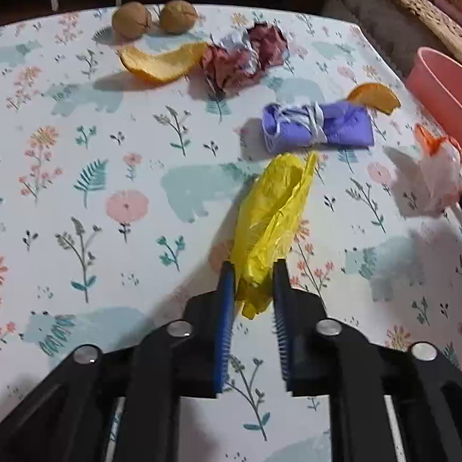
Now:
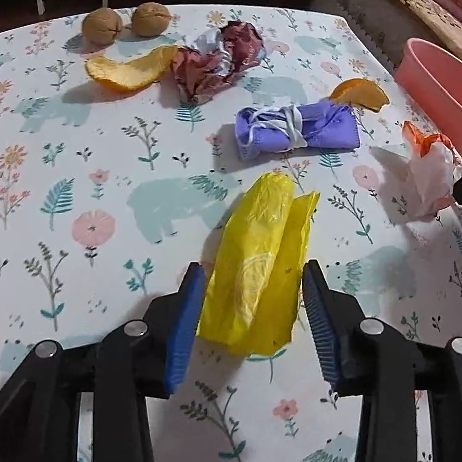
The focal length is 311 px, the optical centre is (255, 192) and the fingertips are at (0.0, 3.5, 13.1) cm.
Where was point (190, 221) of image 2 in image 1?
[220, 204]
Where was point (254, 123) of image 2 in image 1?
[279, 117]
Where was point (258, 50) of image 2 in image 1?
[283, 51]
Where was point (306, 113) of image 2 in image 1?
[327, 112]
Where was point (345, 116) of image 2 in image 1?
[361, 116]
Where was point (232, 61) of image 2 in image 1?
[258, 59]
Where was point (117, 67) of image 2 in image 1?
[147, 59]
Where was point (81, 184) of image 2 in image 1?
[115, 165]
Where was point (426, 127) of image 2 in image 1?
[435, 132]
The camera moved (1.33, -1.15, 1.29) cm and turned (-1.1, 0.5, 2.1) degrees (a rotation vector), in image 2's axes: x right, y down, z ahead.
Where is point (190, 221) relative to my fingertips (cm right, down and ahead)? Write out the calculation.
In image 1: (220, 204)
Lens distortion: small
With the camera's turn undone = (220, 204) rotated by (1.1, -0.5, -2.1) degrees = (218, 199)
Parallax in x = 218 - 190 = 28 px
Pixels from centre = 218 - 255 = -37 px
Depth = (focal length * move right - pixels from centre * move ahead) / parallax = (311 * 1.33 - (-37) * 1.29) / 28 = (413.63 - (-47.73)) / 28 = 461.36 / 28 = 16.5 cm
Right of the camera = (x - centre x) * depth / focal length = (190 - 255) * 16.5 / 311 = -3.4 cm
Down from the camera = (y - centre y) * depth / focal length = (221 - 192) * 16.5 / 311 = 1.5 cm
From the fingertips = (right, down, depth) - fingertips = (-3.4, 1.5, 16.5) - (0.0, 3.5, 13.1) = (-3.4, -2.0, 3.4) cm
If I closed now, would that point be between the fingertips? no
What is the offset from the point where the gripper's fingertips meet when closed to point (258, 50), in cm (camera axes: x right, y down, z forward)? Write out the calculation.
In image 1: (283, 51)
Lens distortion: too large to triangulate
Depth by eye: about 21.0 cm
Right of the camera: about 0.2 cm
Down from the camera: about -10.4 cm
From the fingertips = (right, down, depth) - fingertips = (0.2, -10.4, 21.0) - (0.0, 3.5, 13.1) = (0.2, -13.9, 7.9) cm
If I closed now, would that point be between the fingertips? no
